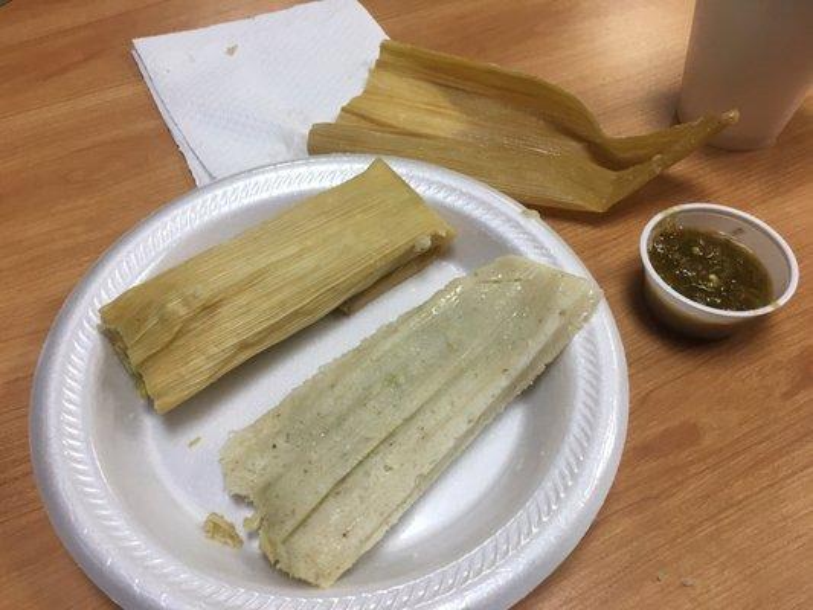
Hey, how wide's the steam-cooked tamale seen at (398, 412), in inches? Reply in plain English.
The steam-cooked tamale seen at (398, 412): about 2.1 in.
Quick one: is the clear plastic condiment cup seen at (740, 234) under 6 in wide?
yes
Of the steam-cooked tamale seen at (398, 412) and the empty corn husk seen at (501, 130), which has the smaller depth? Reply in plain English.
The steam-cooked tamale, it seems.
